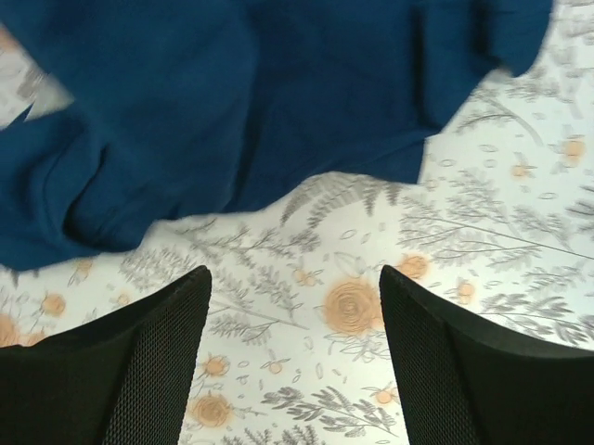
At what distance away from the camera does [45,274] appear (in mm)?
287

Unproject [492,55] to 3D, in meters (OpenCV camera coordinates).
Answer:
(0.130, -0.114, 0.240)

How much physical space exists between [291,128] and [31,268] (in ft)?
0.711

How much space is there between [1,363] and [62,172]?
241 millimetres

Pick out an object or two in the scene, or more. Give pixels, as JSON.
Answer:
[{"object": "navy t-shirt", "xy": [232, 111]}]

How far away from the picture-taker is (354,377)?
287 mm

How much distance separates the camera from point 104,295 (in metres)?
0.287

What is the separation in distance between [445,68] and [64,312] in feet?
1.112

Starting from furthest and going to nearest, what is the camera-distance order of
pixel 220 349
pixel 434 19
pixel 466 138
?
pixel 220 349 → pixel 466 138 → pixel 434 19

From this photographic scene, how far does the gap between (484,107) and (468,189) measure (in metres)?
0.061

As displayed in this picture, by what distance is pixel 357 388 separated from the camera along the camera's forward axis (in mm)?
288

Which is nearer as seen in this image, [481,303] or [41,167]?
[41,167]

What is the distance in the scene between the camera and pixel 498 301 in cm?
27.8

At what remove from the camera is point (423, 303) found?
0.335 ft

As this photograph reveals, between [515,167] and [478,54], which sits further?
[515,167]

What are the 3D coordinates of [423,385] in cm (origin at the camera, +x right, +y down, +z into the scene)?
(3.4, 4.3, 9.8)

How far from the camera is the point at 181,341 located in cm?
11.3

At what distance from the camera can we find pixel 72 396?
0.060 metres
